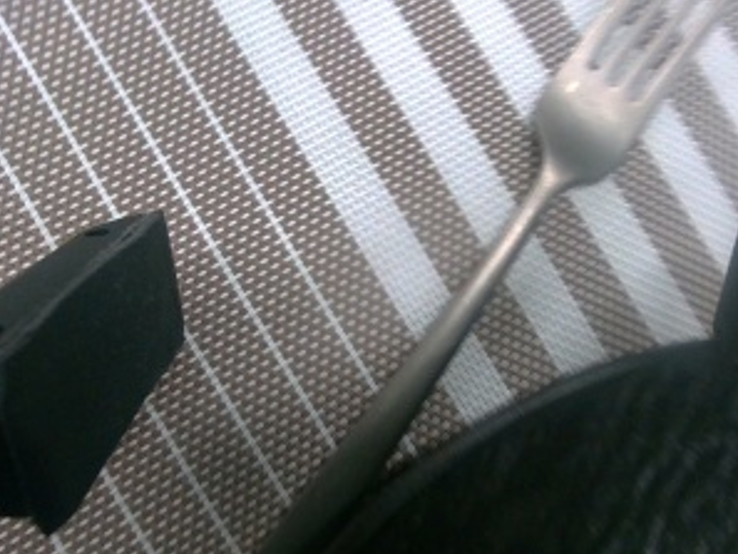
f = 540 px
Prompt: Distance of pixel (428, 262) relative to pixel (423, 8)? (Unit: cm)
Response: 5.5 centimeters

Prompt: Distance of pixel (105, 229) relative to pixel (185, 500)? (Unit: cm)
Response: 5.4 centimeters

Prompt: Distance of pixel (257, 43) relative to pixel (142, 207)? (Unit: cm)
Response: 4.0 centimeters

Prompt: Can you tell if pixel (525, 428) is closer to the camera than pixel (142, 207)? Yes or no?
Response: yes

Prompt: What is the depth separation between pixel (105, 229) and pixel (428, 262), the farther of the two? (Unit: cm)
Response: 3.2 centimeters

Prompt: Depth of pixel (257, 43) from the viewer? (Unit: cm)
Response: 11.3 centimeters

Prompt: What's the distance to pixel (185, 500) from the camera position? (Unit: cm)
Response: 10.3 centimeters

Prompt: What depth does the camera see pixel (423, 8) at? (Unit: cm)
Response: 11.6 centimeters

